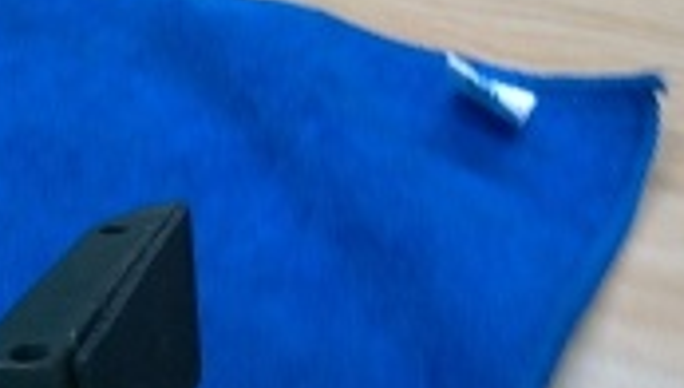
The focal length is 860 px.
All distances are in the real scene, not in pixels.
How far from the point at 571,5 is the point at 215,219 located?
0.12 metres

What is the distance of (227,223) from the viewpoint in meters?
0.19

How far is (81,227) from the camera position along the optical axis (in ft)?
0.63

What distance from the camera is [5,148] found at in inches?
8.35

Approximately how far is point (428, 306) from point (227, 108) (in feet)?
0.25

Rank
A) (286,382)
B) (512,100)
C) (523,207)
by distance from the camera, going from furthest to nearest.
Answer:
1. (512,100)
2. (523,207)
3. (286,382)

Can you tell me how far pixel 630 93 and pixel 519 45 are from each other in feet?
0.13

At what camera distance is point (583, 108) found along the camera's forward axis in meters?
0.20

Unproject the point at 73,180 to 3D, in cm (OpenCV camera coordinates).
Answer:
(-6.2, -0.3, 20.3)

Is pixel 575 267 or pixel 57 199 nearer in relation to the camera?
pixel 575 267

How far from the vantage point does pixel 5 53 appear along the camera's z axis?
238 mm

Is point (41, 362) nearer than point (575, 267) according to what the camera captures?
Yes

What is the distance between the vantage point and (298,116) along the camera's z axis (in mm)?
204

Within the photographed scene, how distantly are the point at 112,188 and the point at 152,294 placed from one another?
4.58 inches

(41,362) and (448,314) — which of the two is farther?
(448,314)

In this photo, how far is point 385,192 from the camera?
18.6 cm

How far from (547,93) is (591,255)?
0.05 m

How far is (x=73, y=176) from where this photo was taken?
20.4cm

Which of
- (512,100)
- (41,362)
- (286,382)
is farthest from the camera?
(512,100)

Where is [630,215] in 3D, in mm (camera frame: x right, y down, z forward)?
(62, 5, 182)

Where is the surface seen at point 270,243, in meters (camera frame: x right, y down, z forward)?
(-0.015, 0.011, 0.185)

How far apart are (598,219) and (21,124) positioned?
0.14m

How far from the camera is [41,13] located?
0.816 ft
